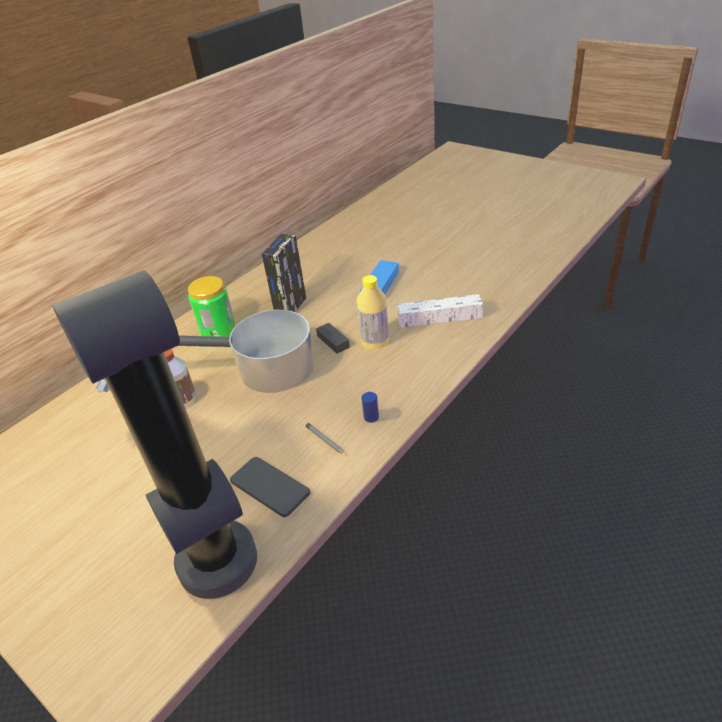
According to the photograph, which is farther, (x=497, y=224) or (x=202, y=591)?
(x=497, y=224)

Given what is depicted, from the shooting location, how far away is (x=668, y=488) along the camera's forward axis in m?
1.784

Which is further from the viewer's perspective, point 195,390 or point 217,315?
point 217,315

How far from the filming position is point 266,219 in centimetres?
177.6

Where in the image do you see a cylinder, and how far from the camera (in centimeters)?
(370,406), 118.9 centimeters

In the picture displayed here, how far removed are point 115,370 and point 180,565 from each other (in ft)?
1.341

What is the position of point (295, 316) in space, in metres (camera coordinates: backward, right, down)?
(-1.365, -0.143, -0.097)

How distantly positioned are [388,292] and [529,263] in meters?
0.379

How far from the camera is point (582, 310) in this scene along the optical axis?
2457 mm

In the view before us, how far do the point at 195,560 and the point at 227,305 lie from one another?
0.647m

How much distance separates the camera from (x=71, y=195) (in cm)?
130.0

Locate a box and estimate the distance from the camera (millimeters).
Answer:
(284,273), 1442 millimeters

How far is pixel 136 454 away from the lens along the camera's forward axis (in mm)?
1206

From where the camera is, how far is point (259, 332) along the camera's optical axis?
1399mm

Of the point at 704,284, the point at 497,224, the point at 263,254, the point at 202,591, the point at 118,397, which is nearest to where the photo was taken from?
the point at 118,397

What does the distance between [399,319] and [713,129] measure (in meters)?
3.082

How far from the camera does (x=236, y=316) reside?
1.536 meters

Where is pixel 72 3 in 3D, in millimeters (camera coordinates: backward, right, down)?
(-3897, -1802, -2231)

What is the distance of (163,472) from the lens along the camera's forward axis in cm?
81.2
